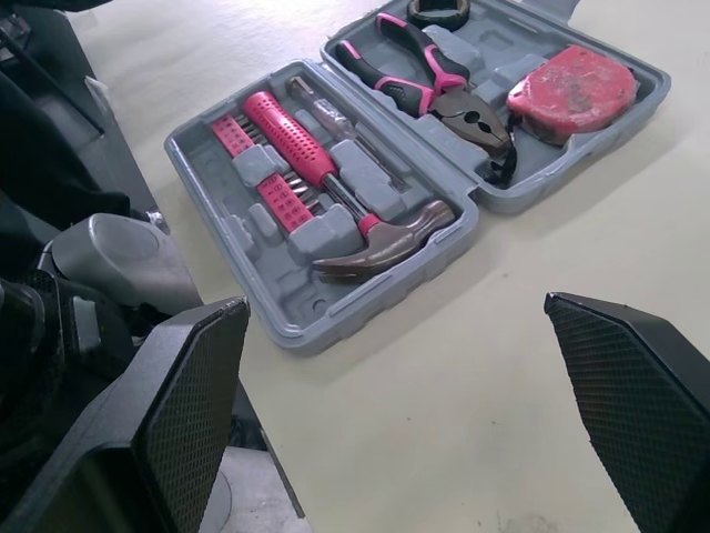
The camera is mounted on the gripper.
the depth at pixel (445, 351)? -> roughly 7.9 in
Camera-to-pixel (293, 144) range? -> roughly 10.7 in
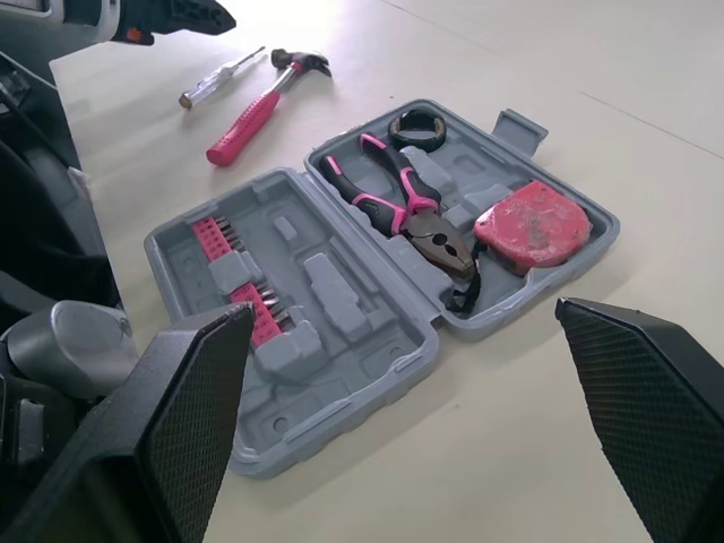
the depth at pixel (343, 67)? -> roughly 18.7 in
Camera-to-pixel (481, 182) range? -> roughly 12.1 in
